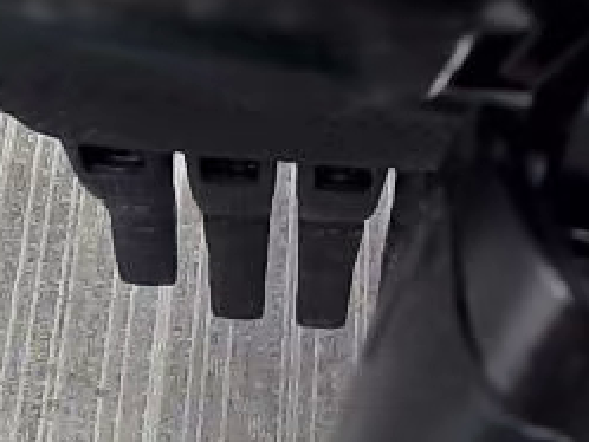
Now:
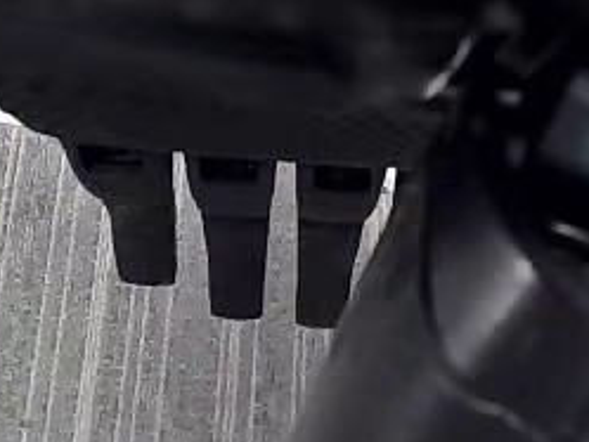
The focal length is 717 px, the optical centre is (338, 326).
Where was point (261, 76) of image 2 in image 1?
on the gripper
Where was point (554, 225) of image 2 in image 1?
on the gripper
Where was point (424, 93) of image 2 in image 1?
on the gripper
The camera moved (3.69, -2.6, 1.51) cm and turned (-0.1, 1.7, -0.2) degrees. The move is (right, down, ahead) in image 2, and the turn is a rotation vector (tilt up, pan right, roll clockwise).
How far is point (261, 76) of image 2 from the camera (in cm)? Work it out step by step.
Same point in image 1: it moves with the camera, so can't triangulate
Depth by eye ≈ 6.1 cm
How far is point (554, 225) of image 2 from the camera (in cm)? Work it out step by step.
Same point in image 1: it moves with the camera, so can't triangulate
Depth by eye ≈ 5.3 cm
